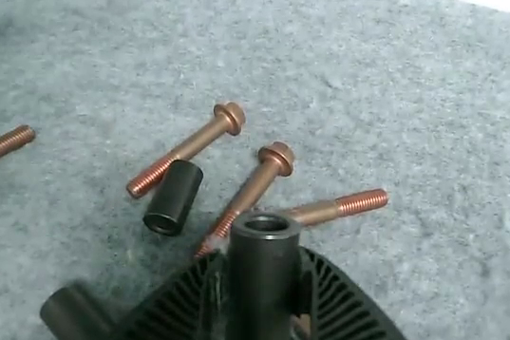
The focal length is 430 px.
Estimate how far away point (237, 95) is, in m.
0.267
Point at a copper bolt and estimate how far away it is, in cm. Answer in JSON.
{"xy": [230, 119], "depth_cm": 23.5}
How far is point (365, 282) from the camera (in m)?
0.191
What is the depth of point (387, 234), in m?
0.209
